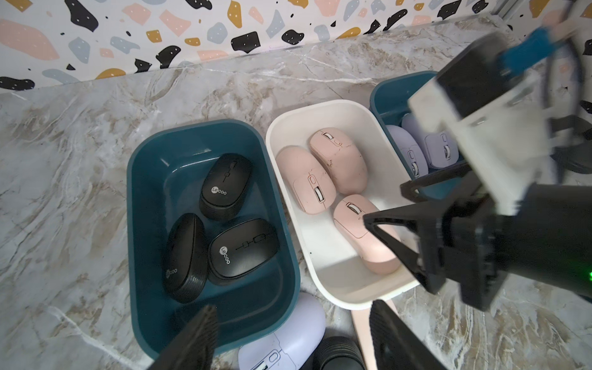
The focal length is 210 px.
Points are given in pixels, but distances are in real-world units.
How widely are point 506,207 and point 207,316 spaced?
17.2cm

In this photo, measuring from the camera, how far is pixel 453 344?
0.269 metres

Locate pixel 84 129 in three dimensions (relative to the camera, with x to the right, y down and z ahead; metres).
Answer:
(-0.337, -0.083, 0.333)

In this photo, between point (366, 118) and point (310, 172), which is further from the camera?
point (366, 118)

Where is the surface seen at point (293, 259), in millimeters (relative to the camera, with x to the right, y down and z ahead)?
(-3, 75, 225)

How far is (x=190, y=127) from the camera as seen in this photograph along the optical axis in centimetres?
27.7

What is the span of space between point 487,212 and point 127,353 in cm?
36.3

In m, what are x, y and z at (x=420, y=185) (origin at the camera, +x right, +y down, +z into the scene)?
(0.127, 0.001, 0.223)

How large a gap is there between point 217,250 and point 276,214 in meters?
0.081

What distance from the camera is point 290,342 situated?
0.222m

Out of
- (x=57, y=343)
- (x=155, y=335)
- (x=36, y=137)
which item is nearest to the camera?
(x=155, y=335)

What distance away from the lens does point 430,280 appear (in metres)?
0.158

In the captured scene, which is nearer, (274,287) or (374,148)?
(274,287)

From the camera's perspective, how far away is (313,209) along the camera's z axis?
0.292 m

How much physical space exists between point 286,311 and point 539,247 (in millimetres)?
188

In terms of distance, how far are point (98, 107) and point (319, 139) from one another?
0.370 metres

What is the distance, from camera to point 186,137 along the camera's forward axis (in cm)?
28.4

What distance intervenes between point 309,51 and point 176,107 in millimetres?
280

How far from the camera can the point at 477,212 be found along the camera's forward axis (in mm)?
134

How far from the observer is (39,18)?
0.305 m

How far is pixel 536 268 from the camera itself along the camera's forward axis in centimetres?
12.5

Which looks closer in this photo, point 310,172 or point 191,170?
point 310,172

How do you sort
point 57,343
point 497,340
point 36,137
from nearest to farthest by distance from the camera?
point 57,343 → point 497,340 → point 36,137
